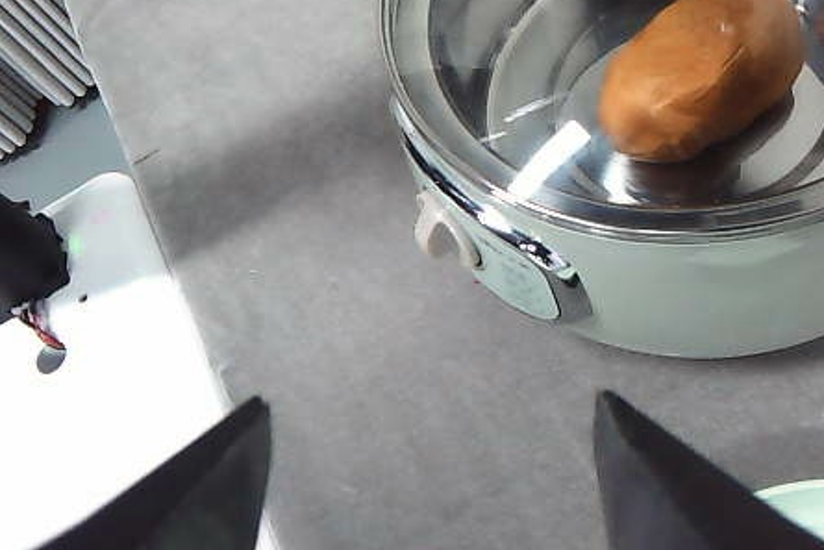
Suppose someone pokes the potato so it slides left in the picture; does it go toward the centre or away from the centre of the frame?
toward the centre
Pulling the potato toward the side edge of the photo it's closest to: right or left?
right
